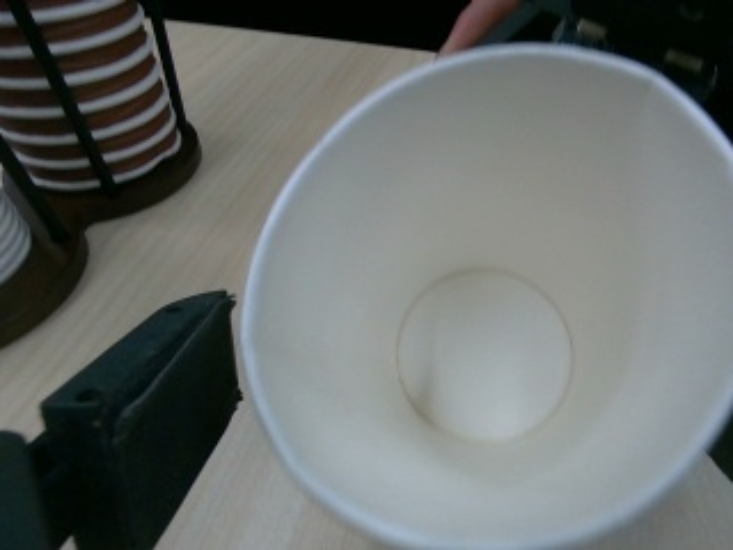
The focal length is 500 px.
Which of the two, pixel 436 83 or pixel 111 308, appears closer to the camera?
pixel 436 83

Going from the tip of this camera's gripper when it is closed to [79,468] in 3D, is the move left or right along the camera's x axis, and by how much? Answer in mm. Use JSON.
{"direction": "left", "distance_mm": 55}

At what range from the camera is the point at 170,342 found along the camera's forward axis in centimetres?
7.5

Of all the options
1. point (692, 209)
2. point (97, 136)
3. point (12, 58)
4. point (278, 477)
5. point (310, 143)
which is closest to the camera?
point (692, 209)

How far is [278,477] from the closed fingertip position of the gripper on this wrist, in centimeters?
10.9

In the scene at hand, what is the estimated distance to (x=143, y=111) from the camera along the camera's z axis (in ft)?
0.891

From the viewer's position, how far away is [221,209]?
288 millimetres

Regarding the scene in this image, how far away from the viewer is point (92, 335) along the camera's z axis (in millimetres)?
228

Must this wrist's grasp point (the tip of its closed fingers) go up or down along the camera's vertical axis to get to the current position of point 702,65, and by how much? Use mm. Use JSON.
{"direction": "up", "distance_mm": 67}

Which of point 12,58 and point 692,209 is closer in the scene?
point 692,209

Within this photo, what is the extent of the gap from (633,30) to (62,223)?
267 mm

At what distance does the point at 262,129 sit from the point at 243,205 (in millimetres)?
81

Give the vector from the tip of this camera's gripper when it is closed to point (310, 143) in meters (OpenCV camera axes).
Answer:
(-0.056, -0.093, 0.220)

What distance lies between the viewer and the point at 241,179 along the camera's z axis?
0.307 m

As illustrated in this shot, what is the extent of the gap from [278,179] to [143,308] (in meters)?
0.110

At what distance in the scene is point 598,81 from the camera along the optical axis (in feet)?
0.301

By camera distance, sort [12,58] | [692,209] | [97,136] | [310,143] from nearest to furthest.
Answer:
[692,209] → [12,58] → [97,136] → [310,143]

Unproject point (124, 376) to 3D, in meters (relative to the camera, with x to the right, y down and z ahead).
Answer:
(-0.031, 0.013, 0.067)

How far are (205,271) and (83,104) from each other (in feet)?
0.318

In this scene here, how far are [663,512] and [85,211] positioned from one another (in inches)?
11.72

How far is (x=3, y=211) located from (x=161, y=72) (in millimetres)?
112

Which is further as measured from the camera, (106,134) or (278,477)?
(106,134)

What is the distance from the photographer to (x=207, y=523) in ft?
0.563

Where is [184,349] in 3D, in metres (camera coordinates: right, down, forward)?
(-0.027, 0.011, 0.076)

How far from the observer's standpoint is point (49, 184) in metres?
0.276

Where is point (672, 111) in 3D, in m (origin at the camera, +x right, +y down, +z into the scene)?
(0.055, -0.030, 0.085)

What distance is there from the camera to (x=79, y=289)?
0.248 m
